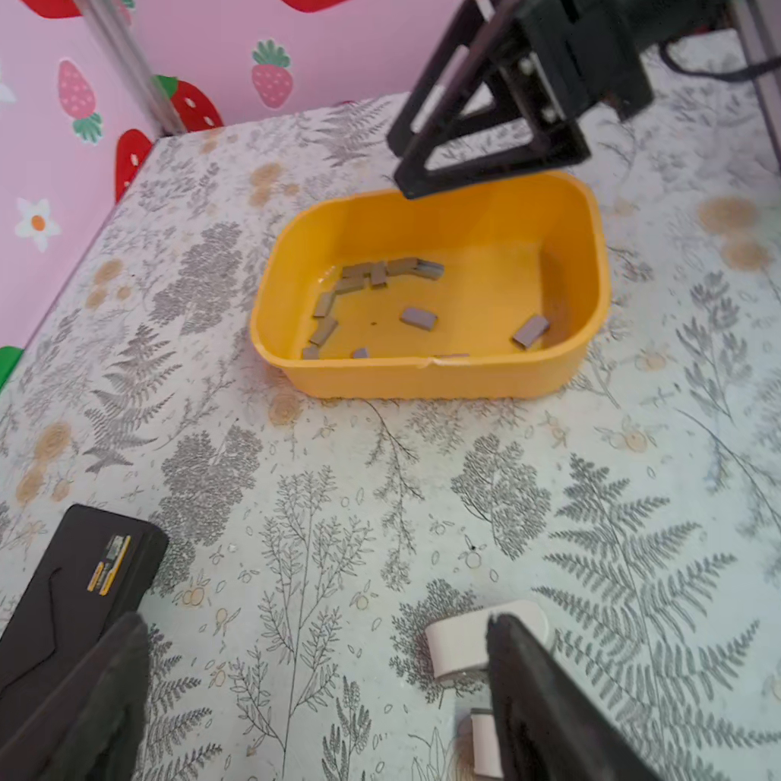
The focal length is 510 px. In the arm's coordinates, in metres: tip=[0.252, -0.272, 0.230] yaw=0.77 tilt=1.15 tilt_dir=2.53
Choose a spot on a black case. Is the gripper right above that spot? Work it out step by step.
Black case: pixel (92, 580)
Spot straight below the gripper: (486, 713)
Error right in the image ~ -0.252 m
Error up in the image ~ 0.078 m
Image right, in the arm's axes = (cos(yaw), sin(yaw)) = (cos(0.77), sin(0.77)) = (0.718, 0.696)
Image up, in the arm's axes = (-sin(yaw), cos(yaw)) = (-0.696, 0.718)
Move = error right * image right + error up * image up = -0.252 * (0.718, 0.696) + 0.078 * (-0.696, 0.718) = (-0.235, -0.119) m
Goal = tip + move = (0.252, -0.272) + (-0.235, -0.119) = (0.017, -0.391) m
Distance to move = sqrt((-0.235)**2 + (-0.119)**2) = 0.263 m
Lined up (within 0.02 m)? 0.263 >= 0.02, so no
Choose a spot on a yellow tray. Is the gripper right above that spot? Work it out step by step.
Yellow tray: pixel (517, 241)
Spot straight below the gripper: (486, 713)
Error right in the image ~ 0.084 m
Error up in the image ~ 0.301 m
Image right, in the arm's axes = (cos(yaw), sin(yaw)) = (cos(0.77), sin(0.77)) = (0.718, 0.696)
Image up, in the arm's axes = (-sin(yaw), cos(yaw)) = (-0.696, 0.718)
Move = error right * image right + error up * image up = 0.084 * (0.718, 0.696) + 0.301 * (-0.696, 0.718) = (-0.149, 0.275) m
Goal = tip + move = (0.252, -0.272) + (-0.149, 0.275) = (0.103, 0.003) m
Distance to move = sqrt((-0.149)**2 + 0.275**2) = 0.313 m
Lined up (within 0.02 m)? 0.313 >= 0.02, so no
